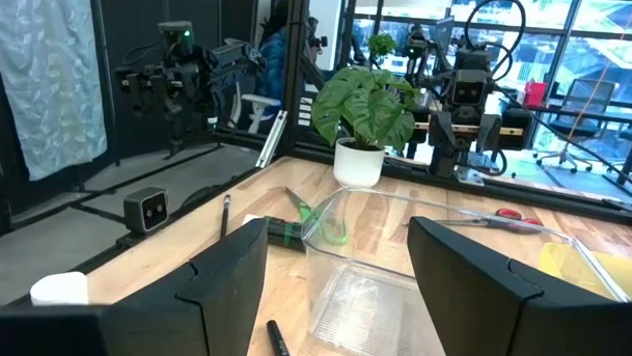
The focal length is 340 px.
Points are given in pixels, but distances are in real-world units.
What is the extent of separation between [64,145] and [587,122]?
4.909 m

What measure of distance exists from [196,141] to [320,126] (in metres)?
0.430

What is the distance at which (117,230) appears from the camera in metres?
1.985

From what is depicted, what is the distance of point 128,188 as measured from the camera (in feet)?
8.232

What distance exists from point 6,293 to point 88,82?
1.505 metres

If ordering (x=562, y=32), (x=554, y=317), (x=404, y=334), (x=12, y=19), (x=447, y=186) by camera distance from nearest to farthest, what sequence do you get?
(x=554, y=317)
(x=404, y=334)
(x=447, y=186)
(x=12, y=19)
(x=562, y=32)

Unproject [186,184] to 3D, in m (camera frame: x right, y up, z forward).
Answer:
(-1.032, -0.049, 2.684)

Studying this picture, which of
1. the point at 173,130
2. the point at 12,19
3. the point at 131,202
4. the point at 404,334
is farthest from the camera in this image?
the point at 12,19

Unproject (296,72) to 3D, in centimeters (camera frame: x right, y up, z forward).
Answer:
(-4.4, 23.4, 75.0)

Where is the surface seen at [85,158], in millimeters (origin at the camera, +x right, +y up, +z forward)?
(-1669, 143, 2422)

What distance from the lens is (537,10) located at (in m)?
3.642

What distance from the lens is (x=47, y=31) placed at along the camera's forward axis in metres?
2.034

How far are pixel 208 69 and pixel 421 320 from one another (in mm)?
735

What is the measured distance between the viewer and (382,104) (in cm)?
54.4

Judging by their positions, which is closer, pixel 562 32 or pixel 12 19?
pixel 12 19

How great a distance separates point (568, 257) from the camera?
12.59 inches

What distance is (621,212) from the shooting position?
0.650 metres

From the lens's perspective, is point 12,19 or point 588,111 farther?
point 588,111

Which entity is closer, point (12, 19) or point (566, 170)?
point (12, 19)

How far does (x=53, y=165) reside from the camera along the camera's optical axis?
2186 millimetres

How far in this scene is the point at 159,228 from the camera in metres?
0.442

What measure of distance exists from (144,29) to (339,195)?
2894mm

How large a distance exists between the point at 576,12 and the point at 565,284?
4.707 m
